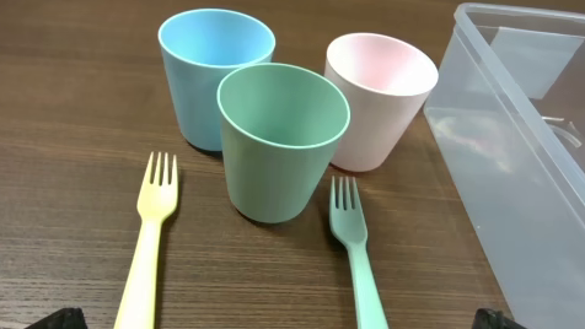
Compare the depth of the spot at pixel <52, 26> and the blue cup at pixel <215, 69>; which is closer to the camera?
the blue cup at pixel <215, 69>
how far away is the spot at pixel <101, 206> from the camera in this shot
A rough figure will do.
26 cm
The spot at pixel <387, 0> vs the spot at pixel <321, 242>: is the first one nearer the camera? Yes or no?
no
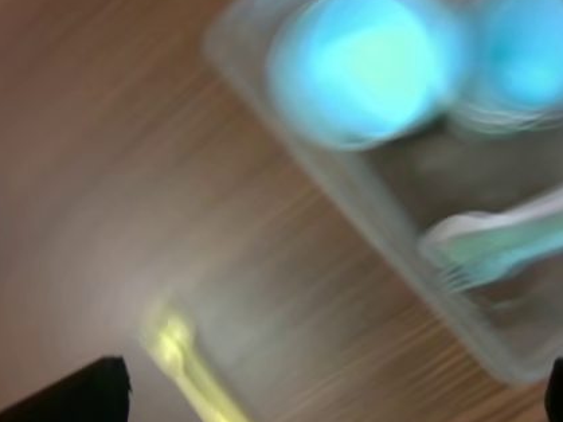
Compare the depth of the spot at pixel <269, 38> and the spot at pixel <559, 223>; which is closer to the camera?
the spot at pixel <559, 223>
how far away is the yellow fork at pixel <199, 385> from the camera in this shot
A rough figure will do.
40 cm
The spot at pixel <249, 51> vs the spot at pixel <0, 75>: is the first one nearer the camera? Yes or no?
yes
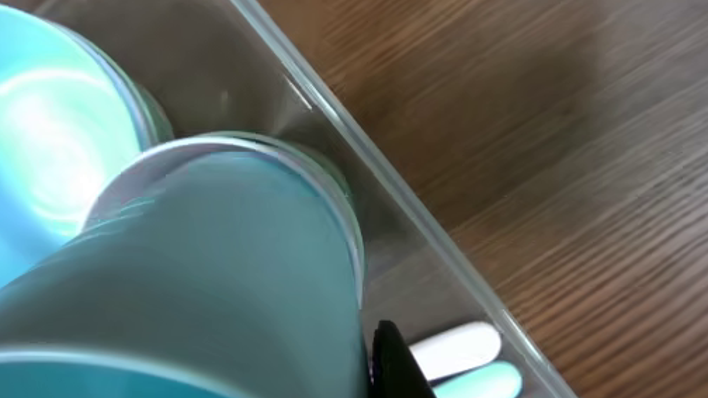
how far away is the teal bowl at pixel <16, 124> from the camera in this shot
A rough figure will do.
21 cm
